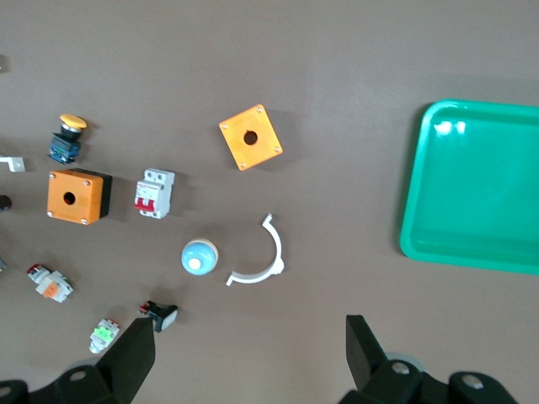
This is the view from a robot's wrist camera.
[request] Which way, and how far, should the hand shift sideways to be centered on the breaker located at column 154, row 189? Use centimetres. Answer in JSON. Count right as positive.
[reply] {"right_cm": -17.1}
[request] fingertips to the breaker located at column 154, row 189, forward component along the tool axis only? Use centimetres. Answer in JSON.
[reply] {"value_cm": 36.1}
